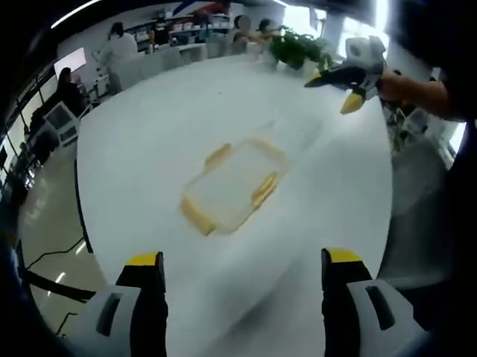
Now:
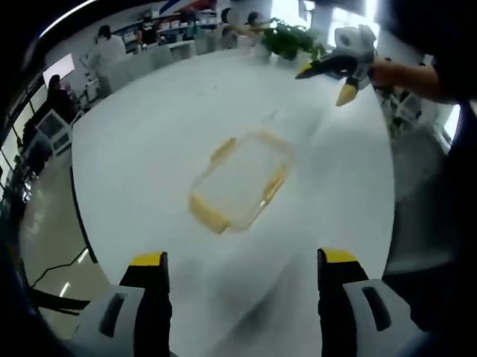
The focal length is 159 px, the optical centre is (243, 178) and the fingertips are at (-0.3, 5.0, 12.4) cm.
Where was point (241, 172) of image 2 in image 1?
[233, 178]
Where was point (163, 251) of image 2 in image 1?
[158, 251]
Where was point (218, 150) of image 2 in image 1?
[213, 154]
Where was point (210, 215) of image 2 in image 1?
[199, 217]
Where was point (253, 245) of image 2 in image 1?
[237, 248]
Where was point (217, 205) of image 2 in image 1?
[207, 208]
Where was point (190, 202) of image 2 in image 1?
[182, 204]
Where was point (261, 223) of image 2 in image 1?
[249, 227]
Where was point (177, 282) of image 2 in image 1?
[171, 281]
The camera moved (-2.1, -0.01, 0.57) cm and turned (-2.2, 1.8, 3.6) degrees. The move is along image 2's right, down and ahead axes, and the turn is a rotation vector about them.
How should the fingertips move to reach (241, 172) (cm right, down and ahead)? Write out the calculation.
Match in image 1: (233, 178)
Lens distortion: small
With the camera's turn undone = (233, 178) rotated by (2.2, -1.8, -3.6) degrees = (228, 173)
Shift in x = 228 - 241 = -13 px
Pixels from centre = 228 - 243 = -15 px
Depth = (focal length × move right - pixels from centre × move ahead) / shift = (159 × (-2.1) - (-15) × 0.57) / (-13) = (-333.9 - (-8.55)) / (-13) = -325.35 / (-13) = 25.0 cm
Right of the camera = (x - centre x) × depth / focal length = (241 - 243) × 25.0 / 159 = -0.3 cm
Down from the camera = (y - centre y) × depth / focal length = (172 - 178) × 25.0 / 159 = -0.9 cm
Offset = (right, down, depth) - fingertips = (-0.3, -0.9, 25.0) - (-0.3, 5.0, 12.4) = (0.0, -5.9, 12.6) cm
Is that point where the fingertips would close? no
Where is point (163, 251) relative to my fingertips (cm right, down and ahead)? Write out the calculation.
Match in image 1: (158, 251)
Lens distortion: too large to triangulate
Estimated depth ≈ 18.2 cm
Right of the camera ≈ -10.9 cm
Down from the camera ≈ 9.9 cm
Offset = (right, down, depth) - fingertips = (-10.9, 9.9, 18.2) - (-0.3, 5.0, 12.4) = (-10.6, 4.9, 5.8) cm
Is that point where the fingertips would close? no
